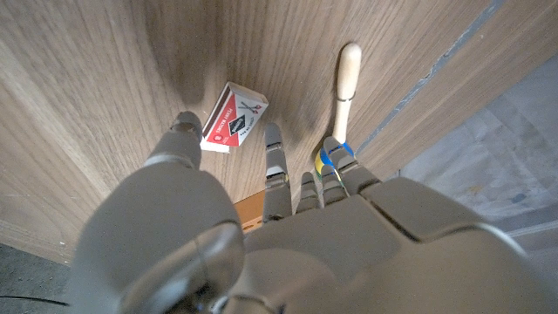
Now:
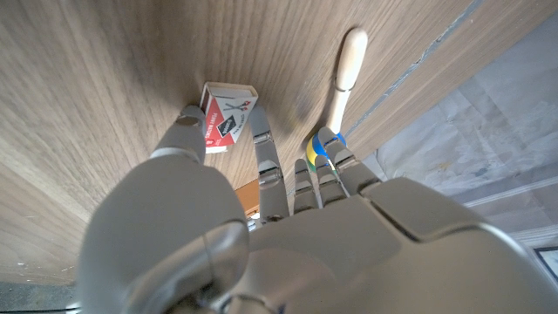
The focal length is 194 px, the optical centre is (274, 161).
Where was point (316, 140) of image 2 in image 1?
[323, 150]
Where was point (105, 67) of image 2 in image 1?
[138, 73]
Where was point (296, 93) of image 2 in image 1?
[299, 103]
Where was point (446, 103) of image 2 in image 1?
[474, 122]
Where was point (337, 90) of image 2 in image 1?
[338, 100]
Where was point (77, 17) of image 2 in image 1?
[121, 36]
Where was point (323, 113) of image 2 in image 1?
[329, 124]
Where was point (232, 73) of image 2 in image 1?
[238, 82]
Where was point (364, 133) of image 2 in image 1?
[379, 149]
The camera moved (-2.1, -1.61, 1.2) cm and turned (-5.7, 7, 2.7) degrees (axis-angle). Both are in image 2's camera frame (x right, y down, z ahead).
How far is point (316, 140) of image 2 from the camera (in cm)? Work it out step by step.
Match in image 1: (323, 150)
Lens distortion: small
Without the rotation = (323, 150) rotated by (5.7, -7, -2.7) degrees = (298, 129)
Disparity in x = 298 - 316 = -18 px
Pixels from centre = 298 - 274 = 24 px
Depth = (focal length × move right - pixels from centre × move ahead) / disparity = (194 × (-2.1) - 24 × 1.2) / (-18) = (-407.4 - 28.8) / (-18) = -436.2 / (-18) = 24.2 cm
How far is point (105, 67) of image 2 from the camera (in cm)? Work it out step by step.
Match in image 1: (138, 73)
Lens distortion: small, but non-square pixels can throw off triangulation
Depth ≈ 9.3 cm
